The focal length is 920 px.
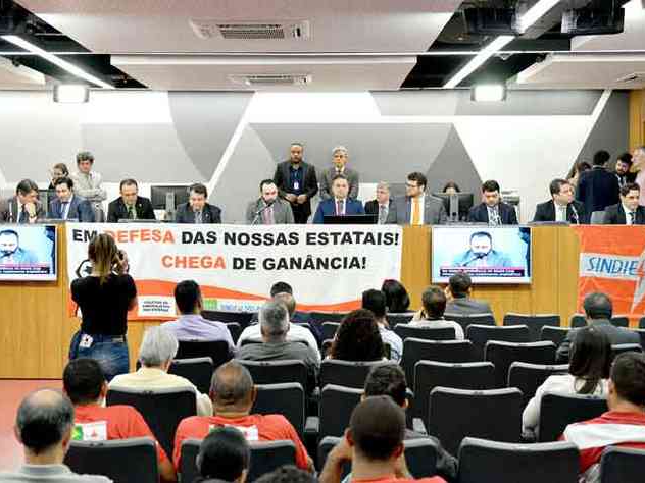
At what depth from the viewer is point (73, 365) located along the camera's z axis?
3.75 meters

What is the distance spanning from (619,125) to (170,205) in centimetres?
784

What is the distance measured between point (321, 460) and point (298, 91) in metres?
11.6

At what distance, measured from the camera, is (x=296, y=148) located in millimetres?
13120

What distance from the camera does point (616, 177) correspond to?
1298 cm

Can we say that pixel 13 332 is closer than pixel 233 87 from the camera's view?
Yes

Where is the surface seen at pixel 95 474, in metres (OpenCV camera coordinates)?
(-0.81, 0.84, 3.29)

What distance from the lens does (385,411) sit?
104 inches

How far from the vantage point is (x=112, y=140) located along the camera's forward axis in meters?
14.9

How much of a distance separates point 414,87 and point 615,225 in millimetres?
6303

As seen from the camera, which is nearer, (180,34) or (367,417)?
(367,417)

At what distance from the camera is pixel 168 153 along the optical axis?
14.9 meters

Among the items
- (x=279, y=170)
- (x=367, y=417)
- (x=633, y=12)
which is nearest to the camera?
(x=367, y=417)

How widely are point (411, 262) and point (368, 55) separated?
335 cm

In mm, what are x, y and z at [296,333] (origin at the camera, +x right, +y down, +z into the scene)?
(-163, 579, 5783)

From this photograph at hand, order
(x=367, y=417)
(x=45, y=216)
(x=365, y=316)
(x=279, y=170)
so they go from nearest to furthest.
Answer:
1. (x=367, y=417)
2. (x=365, y=316)
3. (x=45, y=216)
4. (x=279, y=170)

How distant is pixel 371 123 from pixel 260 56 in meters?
4.00

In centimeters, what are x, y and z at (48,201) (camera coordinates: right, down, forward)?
(-316, -46, 1057)

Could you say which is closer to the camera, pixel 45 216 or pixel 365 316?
pixel 365 316

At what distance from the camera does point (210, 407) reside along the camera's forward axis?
4.40 meters

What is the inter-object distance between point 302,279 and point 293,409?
14.8ft

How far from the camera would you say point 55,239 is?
28.4 feet

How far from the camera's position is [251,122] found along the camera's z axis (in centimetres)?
1490
